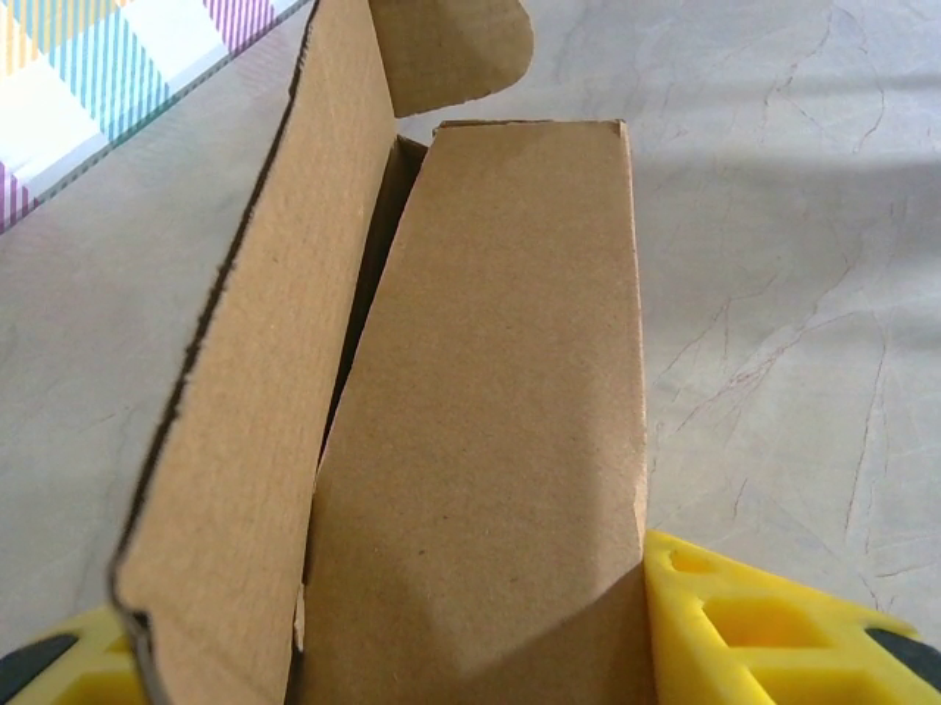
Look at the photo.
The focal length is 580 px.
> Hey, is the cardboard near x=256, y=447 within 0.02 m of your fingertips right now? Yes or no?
No
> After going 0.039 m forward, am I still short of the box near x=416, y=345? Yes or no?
No
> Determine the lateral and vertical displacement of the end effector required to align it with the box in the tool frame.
0.009 m to the left and 0.029 m up, then it's aligned.
